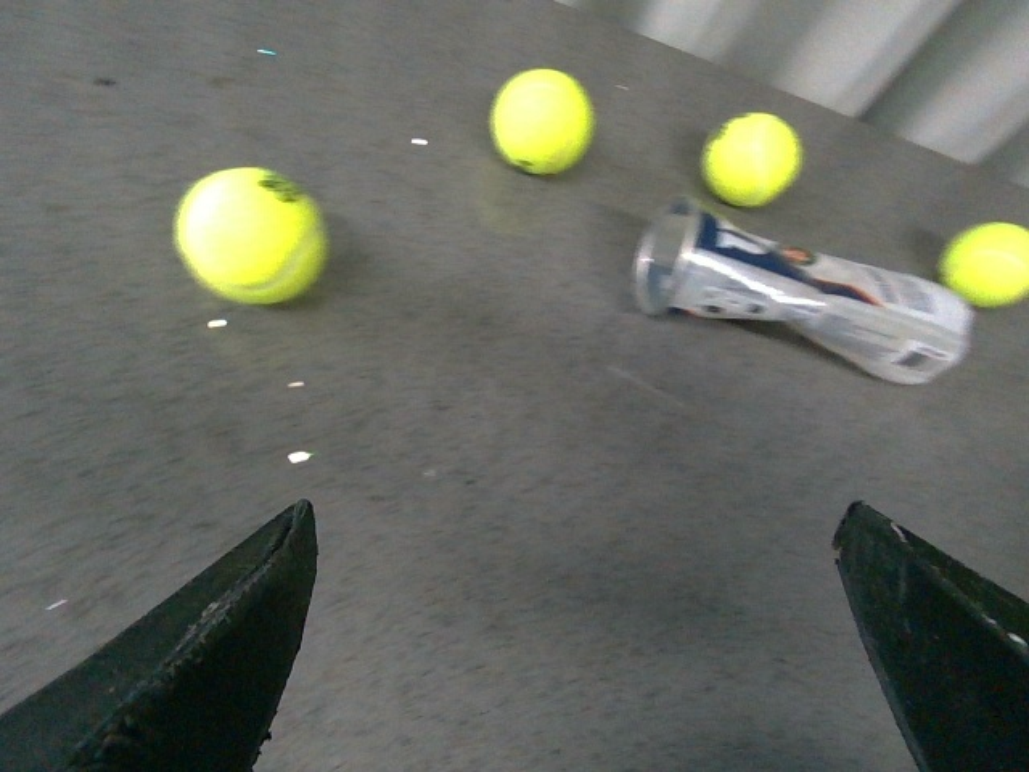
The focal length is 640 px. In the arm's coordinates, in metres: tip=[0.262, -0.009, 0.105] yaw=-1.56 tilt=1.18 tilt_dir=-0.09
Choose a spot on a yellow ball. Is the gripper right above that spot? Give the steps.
Yellow ball: at (251, 242)
Spot straight below the gripper: (404, 739)
Error right in the picture ≈ -0.099 m
Error up in the picture ≈ 0.183 m
Picture right, in the arm's axes = (cos(yaw), sin(yaw)) = (cos(-1.56), sin(-1.56)) = (0.011, -1.000)
Picture up, in the arm's axes = (-sin(yaw), cos(yaw)) = (1.000, 0.011)
Move = error right × picture right + error up × picture up = -0.099 × (0.011, -1.000) + 0.183 × (1.000, 0.011) = (0.182, 0.101) m
New position = tip + move = (0.262, -0.009) + (0.182, 0.101) = (0.444, 0.092) m
Distance to move = √(0.182² + 0.101²) = 0.208 m
Lined up (within 0.02 m)? 0.208 ≥ 0.02, so no
